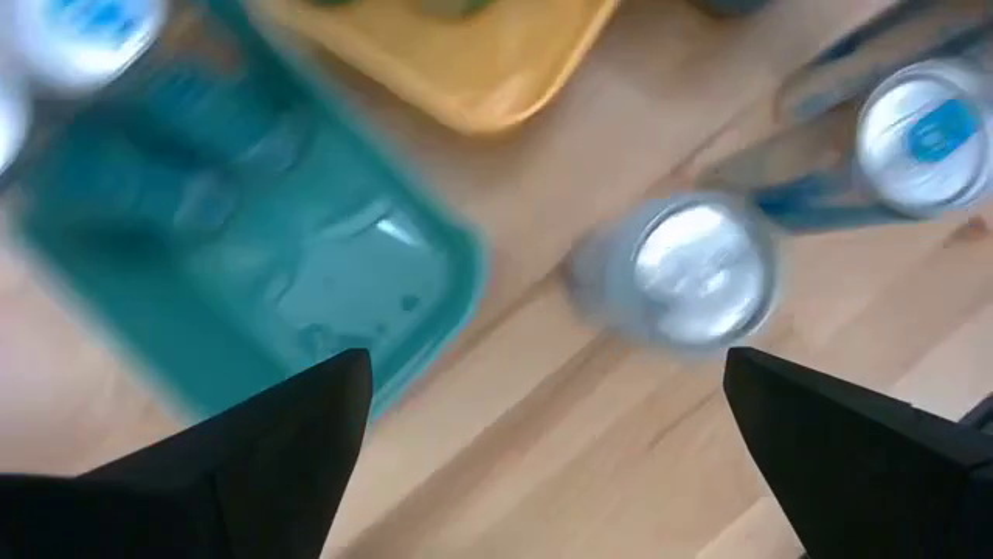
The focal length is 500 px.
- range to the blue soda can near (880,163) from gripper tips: 14.6cm
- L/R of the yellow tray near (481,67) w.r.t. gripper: Left
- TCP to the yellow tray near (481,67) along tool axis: 22.5cm
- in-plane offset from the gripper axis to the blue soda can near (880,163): Right: 11.8cm / up: 3.6cm
